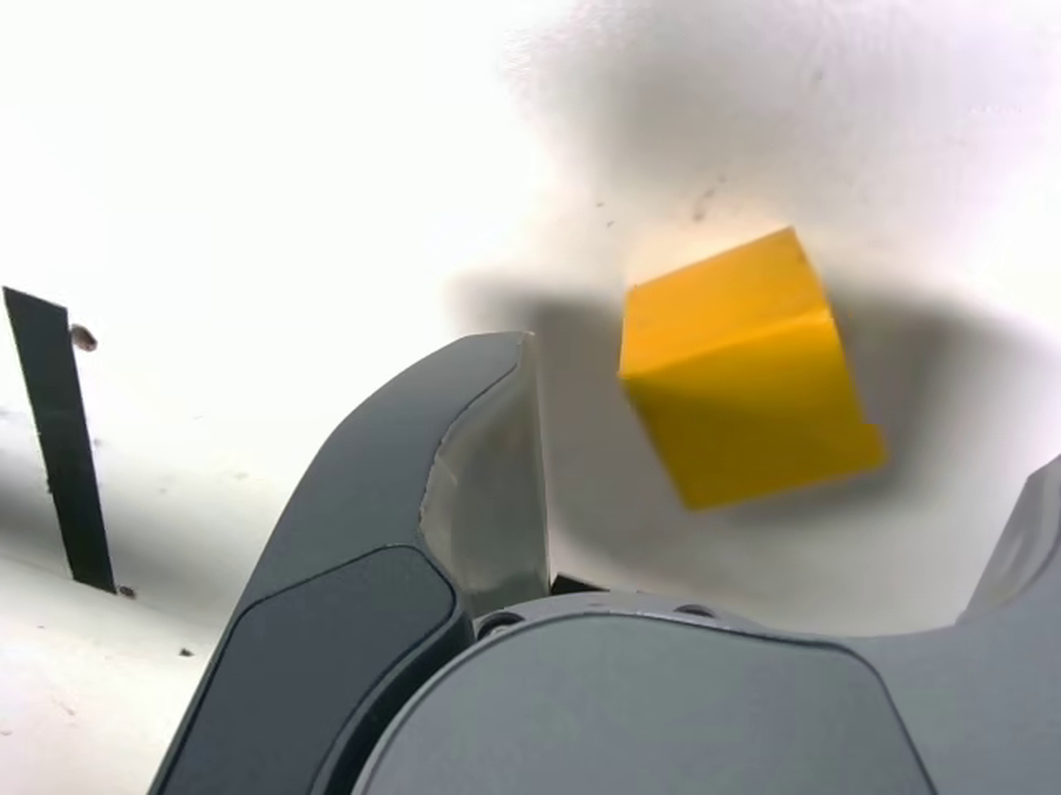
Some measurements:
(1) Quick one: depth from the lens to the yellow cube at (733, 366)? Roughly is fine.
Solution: 12 cm, roughly.
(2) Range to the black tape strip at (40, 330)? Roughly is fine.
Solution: Around 20 cm.
